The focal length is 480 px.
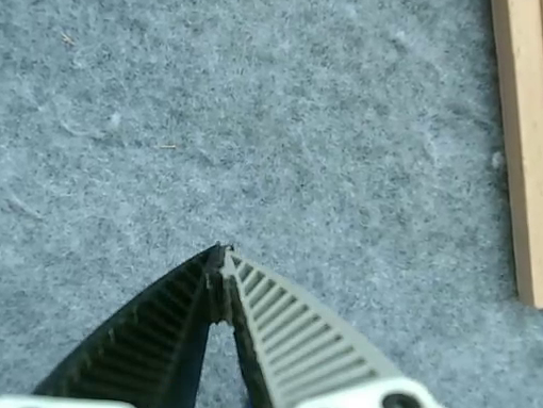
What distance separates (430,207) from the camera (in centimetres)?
15.6

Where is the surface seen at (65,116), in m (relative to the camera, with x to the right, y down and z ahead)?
(-0.061, -0.026, 0.141)

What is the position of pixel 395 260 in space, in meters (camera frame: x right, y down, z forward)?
(0.040, 0.018, 0.159)

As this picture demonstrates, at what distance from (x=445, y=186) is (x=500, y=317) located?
50 millimetres

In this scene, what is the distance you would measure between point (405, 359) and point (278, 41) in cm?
11.2

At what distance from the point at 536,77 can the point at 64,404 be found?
0.145 meters

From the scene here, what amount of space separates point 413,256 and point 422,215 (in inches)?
0.53

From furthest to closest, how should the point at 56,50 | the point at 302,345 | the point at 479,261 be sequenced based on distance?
the point at 479,261 > the point at 56,50 > the point at 302,345

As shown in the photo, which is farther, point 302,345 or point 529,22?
point 529,22

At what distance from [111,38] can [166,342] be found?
90mm

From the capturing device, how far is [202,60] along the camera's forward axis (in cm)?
14.2

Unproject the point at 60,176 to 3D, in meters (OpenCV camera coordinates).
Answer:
(-0.064, -0.008, 0.143)

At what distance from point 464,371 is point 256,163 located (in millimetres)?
101

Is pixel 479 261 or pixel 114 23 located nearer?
pixel 114 23

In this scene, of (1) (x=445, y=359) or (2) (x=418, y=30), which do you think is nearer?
(2) (x=418, y=30)

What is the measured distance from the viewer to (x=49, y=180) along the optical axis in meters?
0.143

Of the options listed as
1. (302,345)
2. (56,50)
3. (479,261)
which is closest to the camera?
(302,345)

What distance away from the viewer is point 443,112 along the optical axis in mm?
151

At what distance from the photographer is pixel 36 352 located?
0.499ft

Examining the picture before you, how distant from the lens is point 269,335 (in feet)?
0.318

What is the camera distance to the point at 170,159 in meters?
0.146

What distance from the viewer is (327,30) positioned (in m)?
0.143

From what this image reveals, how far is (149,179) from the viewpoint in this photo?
14.6cm
